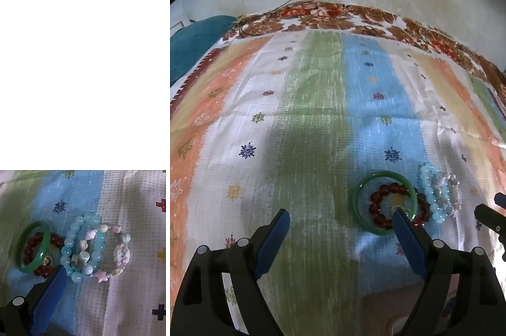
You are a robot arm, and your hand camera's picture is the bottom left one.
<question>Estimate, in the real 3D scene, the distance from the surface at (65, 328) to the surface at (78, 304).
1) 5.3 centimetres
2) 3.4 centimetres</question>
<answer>2</answer>
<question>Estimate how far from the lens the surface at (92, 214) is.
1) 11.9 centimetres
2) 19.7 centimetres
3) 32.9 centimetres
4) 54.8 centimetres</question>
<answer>2</answer>
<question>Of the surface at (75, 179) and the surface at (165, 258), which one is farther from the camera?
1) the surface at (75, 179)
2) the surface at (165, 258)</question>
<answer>1</answer>
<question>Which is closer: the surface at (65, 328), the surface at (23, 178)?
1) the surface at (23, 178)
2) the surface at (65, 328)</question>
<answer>2</answer>
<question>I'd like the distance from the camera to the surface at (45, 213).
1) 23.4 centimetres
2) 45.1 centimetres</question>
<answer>1</answer>
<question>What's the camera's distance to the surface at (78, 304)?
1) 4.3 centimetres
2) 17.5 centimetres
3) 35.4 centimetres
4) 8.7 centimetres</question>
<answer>2</answer>
